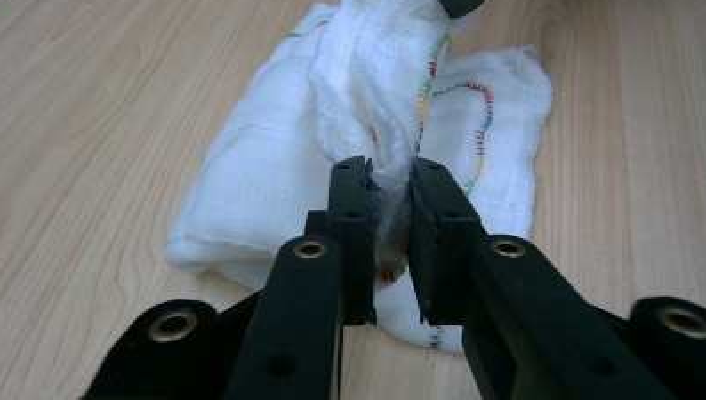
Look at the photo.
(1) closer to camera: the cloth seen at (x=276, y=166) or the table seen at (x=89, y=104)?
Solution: the cloth
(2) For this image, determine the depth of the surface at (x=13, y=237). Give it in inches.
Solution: approximately 7.0in
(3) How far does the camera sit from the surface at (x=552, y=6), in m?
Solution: approximately 0.225m
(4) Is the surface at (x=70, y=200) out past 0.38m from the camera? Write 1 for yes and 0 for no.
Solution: 0
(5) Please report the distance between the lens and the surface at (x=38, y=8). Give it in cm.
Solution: approximately 26.7cm
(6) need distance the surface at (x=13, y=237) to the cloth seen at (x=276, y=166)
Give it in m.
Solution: approximately 0.144m
